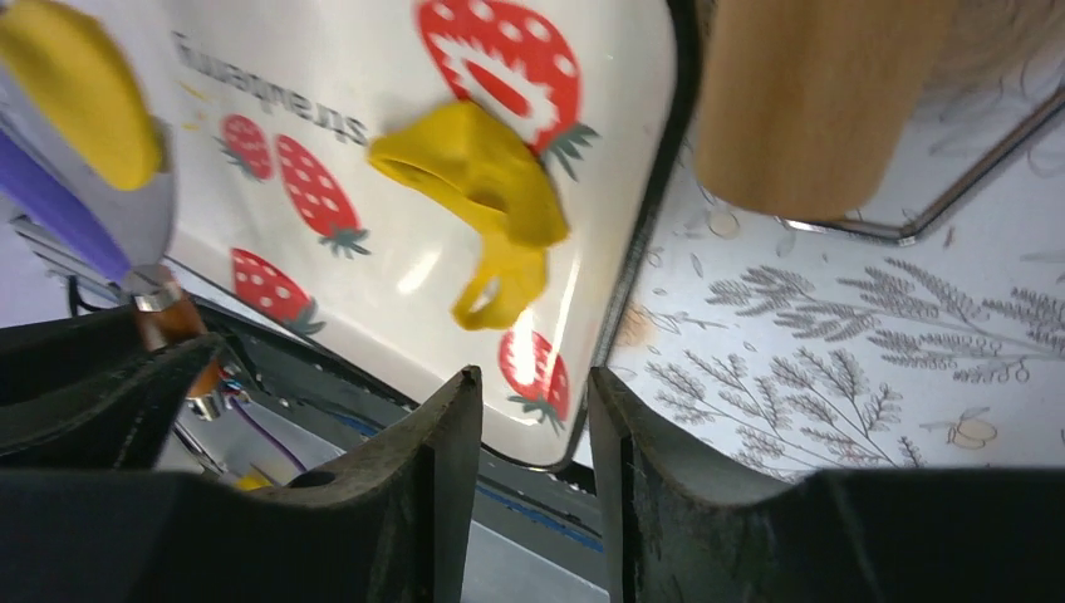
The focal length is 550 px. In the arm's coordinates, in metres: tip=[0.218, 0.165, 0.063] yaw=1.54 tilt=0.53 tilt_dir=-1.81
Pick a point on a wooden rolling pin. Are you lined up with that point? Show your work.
Wooden rolling pin: pixel (819, 63)
Where the gripper would land: (620, 258)
Gap right in the image: about 0.042 m
Gap up in the image: about 0.082 m
Image right, in the arm's axes = (cos(yaw), sin(yaw)) = (cos(1.54), sin(1.54)) = (0.031, 1.000)
Image up, in the arm's axes = (-sin(yaw), cos(yaw)) = (-1.000, 0.031)
Move = gap right * image right + gap up * image up = 0.042 * (0.031, 1.000) + 0.082 * (-1.000, 0.031) = (-0.081, 0.045) m
New position = tip + move = (0.218, 0.165) + (-0.081, 0.045) = (0.137, 0.210) m
Distance to move = sqrt((-0.081)^2 + 0.045^2) = 0.093 m
Lined up (within 0.02 m)? 0.093 >= 0.02, so no
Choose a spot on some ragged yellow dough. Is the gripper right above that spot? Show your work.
Ragged yellow dough: pixel (456, 156)
Where the gripper would land: (620, 258)
Gap right in the image: about -0.061 m
Gap up in the image: about 0.025 m
Image right, in the arm's axes = (cos(yaw), sin(yaw)) = (cos(1.54), sin(1.54)) = (0.031, 1.000)
Image up, in the arm's axes = (-sin(yaw), cos(yaw)) = (-1.000, 0.031)
Move = gap right * image right + gap up * image up = -0.061 * (0.031, 1.000) + 0.025 * (-1.000, 0.031) = (-0.027, -0.060) m
New position = tip + move = (0.218, 0.165) + (-0.027, -0.060) = (0.191, 0.105) m
Distance to move = sqrt((-0.027)^2 + (-0.060)^2) = 0.066 m
Lined up (within 0.02 m)? 0.066 >= 0.02, so no
